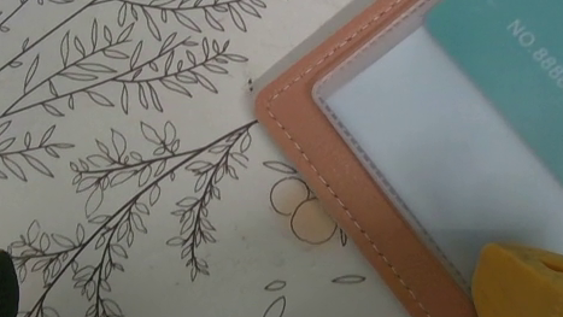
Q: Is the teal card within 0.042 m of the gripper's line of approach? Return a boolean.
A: False
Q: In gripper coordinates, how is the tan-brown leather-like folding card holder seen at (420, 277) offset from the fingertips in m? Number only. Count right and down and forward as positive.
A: [0.037, 0.005, 0.003]
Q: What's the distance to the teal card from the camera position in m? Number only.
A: 0.096
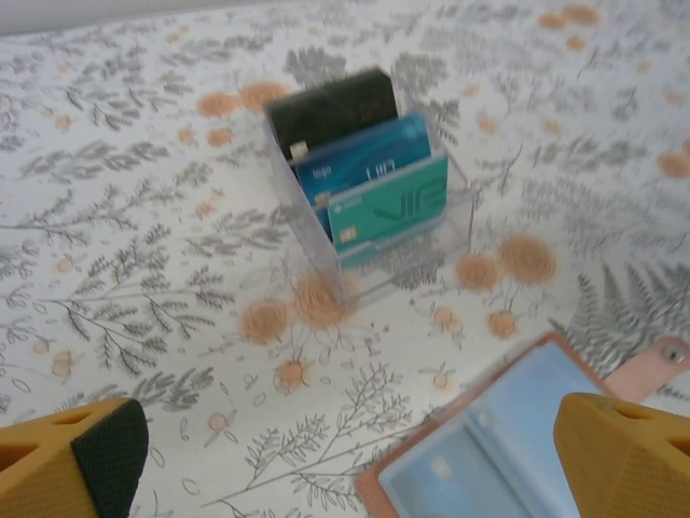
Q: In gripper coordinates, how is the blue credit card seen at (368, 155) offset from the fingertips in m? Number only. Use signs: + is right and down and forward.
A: [0.013, -0.016, 0.201]
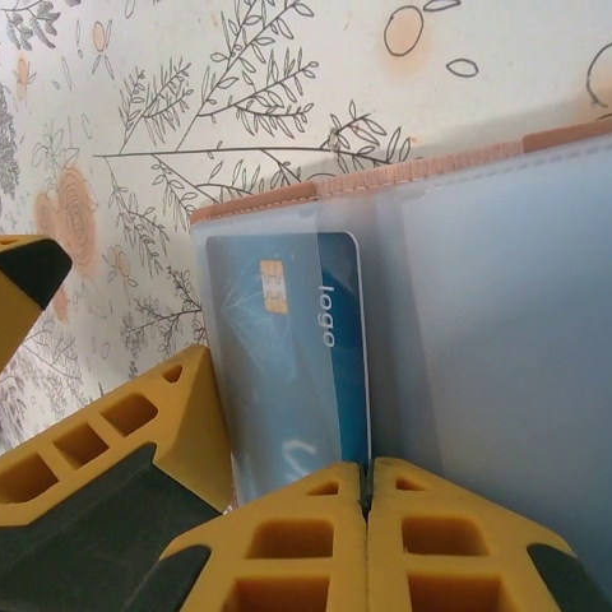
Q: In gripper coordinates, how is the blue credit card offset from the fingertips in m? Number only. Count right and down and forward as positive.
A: [-0.017, -0.029, 0.026]
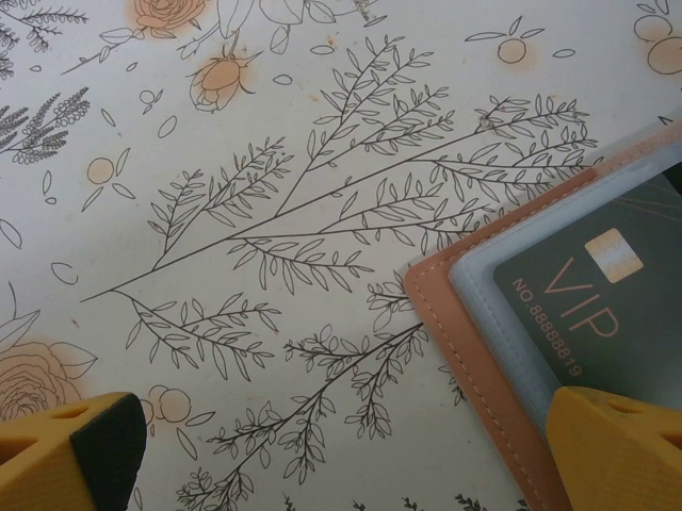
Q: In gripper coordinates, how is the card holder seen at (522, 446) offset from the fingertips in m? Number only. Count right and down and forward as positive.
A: [0.043, 0.013, 0.002]
